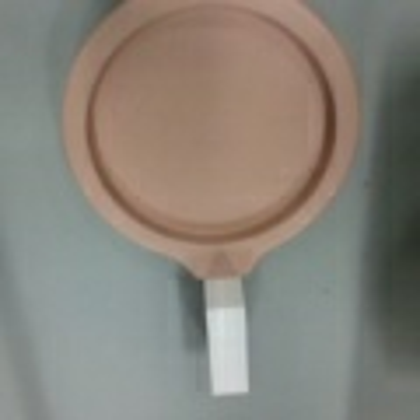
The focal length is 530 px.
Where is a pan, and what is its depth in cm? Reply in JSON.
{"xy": [211, 127], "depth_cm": 25.3}
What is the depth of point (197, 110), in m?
0.25
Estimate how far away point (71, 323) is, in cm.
30.5
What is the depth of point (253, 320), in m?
0.31
